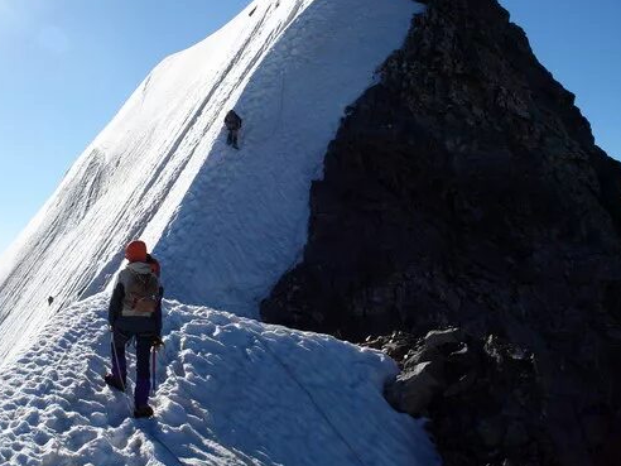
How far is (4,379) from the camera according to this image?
10627 mm

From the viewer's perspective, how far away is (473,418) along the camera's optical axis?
464 inches

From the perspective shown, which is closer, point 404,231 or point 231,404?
point 231,404

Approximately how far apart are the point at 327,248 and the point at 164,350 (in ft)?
24.9

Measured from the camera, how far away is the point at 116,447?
8880 mm

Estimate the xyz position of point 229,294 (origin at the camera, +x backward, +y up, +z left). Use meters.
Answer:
(-16.66, -1.47, 1.97)

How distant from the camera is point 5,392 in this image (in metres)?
10.2

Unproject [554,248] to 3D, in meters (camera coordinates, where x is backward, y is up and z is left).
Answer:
(-20.19, -0.37, -6.70)

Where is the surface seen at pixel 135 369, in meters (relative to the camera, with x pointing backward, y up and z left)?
(-10.97, -2.16, 2.78)

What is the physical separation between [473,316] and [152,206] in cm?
1018

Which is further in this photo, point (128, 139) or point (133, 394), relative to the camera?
point (128, 139)

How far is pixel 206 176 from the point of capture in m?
20.0

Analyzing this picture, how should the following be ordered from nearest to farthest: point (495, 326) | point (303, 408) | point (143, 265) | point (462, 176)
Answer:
point (143, 265), point (303, 408), point (495, 326), point (462, 176)

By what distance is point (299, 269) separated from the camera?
58.7ft

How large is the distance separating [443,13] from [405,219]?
929cm

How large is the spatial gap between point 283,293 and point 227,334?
4699mm

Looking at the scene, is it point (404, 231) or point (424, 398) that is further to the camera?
point (404, 231)

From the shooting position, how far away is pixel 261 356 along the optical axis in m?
12.4

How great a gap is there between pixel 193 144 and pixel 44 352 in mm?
13563

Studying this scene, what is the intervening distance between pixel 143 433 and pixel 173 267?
7622 mm

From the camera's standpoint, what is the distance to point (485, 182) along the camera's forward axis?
20.7 m

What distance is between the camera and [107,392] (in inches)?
400

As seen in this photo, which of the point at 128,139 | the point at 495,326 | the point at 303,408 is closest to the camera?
the point at 303,408
